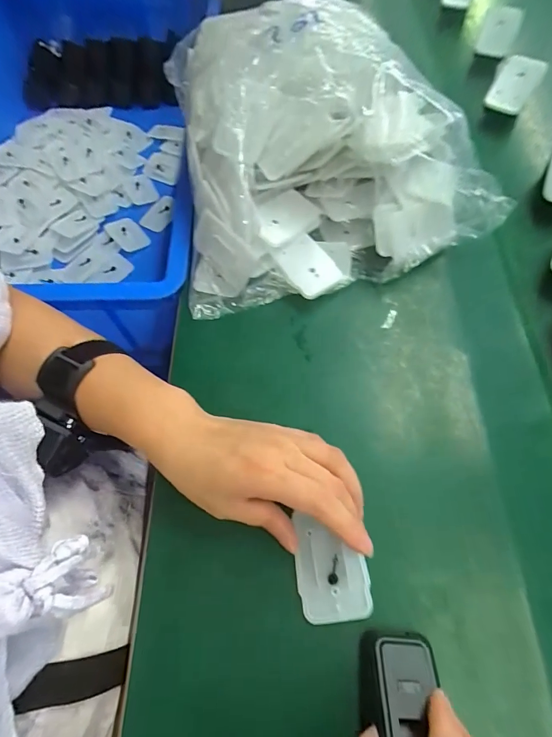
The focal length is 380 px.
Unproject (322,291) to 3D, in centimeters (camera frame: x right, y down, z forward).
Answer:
(4.0, -6.8, 33.2)

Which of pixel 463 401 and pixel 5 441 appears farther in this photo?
pixel 463 401

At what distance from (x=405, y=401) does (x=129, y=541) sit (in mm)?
244

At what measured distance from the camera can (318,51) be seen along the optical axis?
0.311 m

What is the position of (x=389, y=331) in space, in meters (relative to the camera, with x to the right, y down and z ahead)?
(0.096, -0.031, 0.322)

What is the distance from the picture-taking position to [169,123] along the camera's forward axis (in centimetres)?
61.8

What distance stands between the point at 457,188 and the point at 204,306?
0.234 meters

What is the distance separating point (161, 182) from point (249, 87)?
32.2 cm

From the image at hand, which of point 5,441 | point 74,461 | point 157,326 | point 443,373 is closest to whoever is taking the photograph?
point 5,441

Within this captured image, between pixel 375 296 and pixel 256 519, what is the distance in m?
0.213

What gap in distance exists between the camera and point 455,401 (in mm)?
291

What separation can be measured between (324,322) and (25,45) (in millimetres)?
732

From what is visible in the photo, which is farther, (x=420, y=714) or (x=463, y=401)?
(x=463, y=401)

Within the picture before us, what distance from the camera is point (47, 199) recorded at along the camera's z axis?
0.530 m

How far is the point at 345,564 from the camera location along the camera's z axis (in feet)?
0.813

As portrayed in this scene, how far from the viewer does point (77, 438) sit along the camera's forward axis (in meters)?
0.274

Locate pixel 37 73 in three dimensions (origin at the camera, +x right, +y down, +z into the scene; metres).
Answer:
(-0.400, -0.494, 0.621)

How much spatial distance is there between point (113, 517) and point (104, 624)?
71 mm

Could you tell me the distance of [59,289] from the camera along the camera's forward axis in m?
0.343

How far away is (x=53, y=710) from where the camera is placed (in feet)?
0.740

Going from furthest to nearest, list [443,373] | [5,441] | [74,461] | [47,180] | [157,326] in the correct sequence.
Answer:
[47,180] → [157,326] → [443,373] → [74,461] → [5,441]

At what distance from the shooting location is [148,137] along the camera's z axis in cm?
61.5

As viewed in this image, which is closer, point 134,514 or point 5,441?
point 5,441
